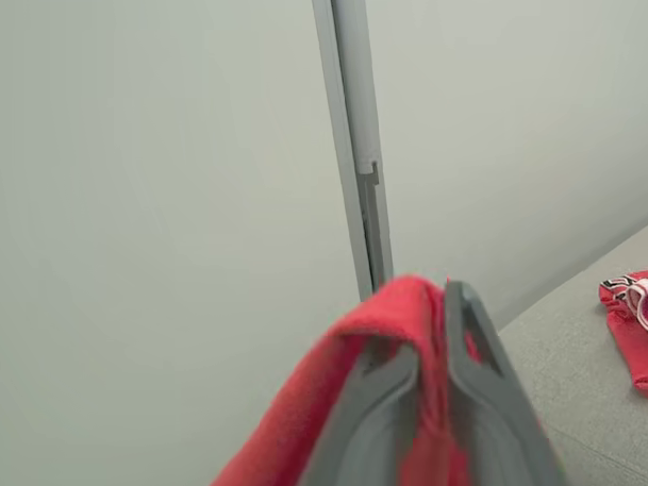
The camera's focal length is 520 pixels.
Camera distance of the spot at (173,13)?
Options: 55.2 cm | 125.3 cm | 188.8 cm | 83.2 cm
55.2 cm

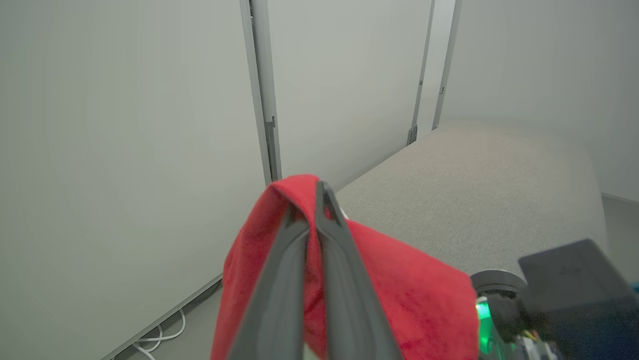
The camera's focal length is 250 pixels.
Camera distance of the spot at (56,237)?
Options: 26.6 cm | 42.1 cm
42.1 cm

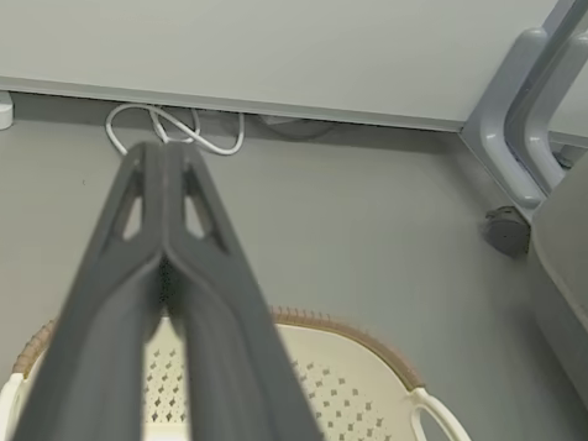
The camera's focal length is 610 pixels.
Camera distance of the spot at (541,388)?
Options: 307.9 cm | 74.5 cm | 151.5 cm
74.5 cm

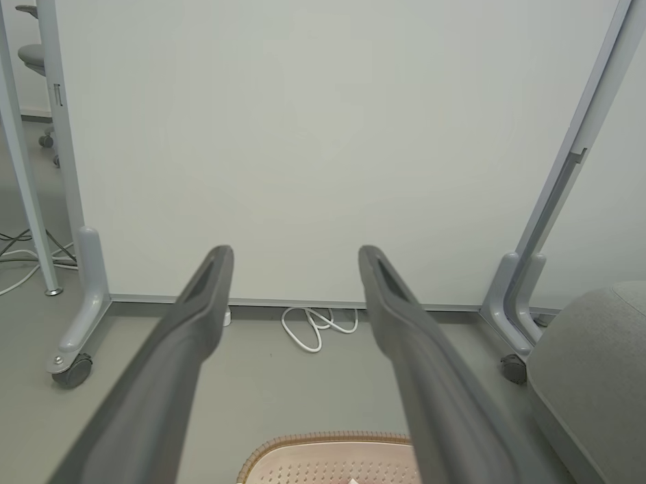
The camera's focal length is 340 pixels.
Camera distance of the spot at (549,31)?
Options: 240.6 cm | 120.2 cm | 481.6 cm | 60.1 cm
60.1 cm

